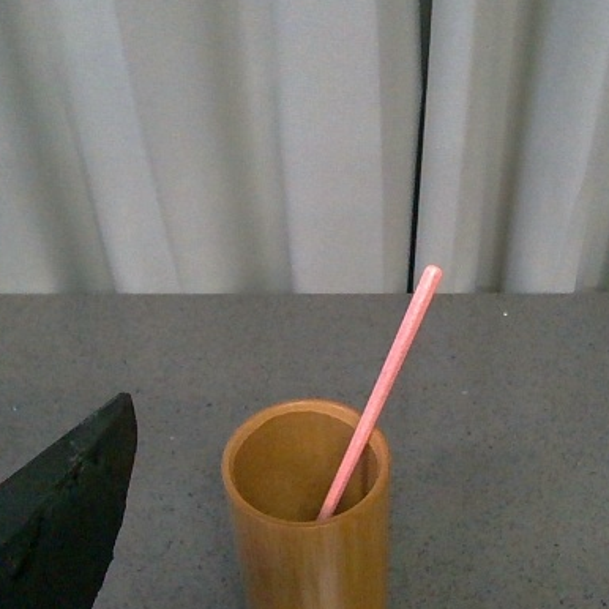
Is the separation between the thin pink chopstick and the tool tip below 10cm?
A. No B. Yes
A

